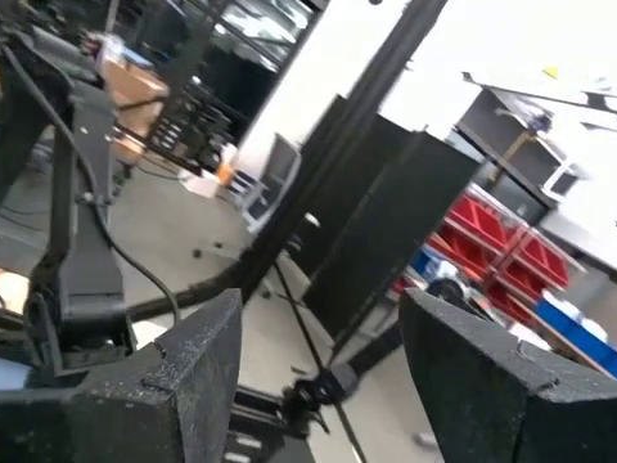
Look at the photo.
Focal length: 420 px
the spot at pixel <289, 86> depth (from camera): 4.68 meters
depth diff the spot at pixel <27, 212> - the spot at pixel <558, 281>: -3.00 meters
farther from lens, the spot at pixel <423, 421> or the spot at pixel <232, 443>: the spot at pixel <423, 421>
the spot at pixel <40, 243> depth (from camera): 1.84 meters
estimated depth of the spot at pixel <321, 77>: 4.68 meters
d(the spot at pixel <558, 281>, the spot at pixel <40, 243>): 5.21 meters
